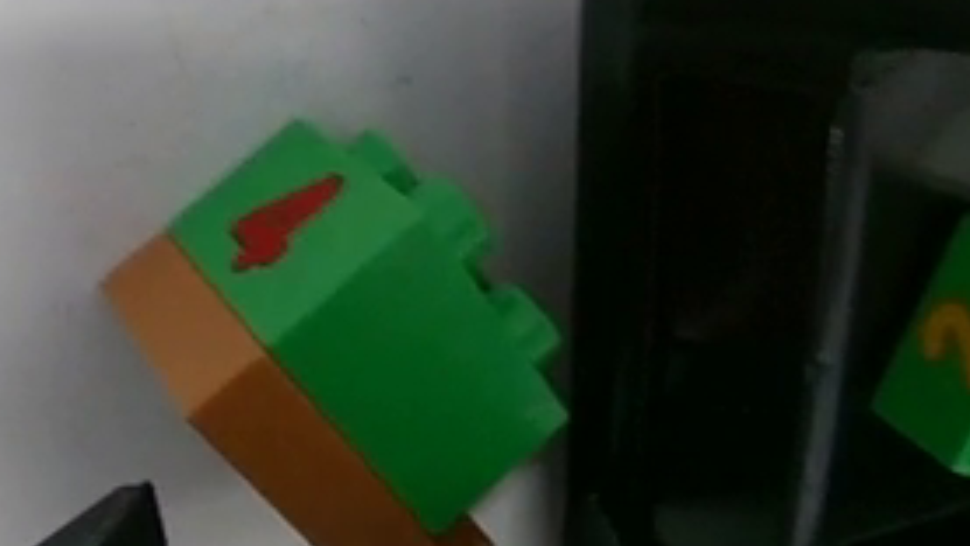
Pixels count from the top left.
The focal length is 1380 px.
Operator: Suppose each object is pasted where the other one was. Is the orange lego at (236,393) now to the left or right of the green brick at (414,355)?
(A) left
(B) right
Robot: B
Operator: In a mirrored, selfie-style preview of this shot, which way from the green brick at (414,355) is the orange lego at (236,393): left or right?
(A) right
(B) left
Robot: A
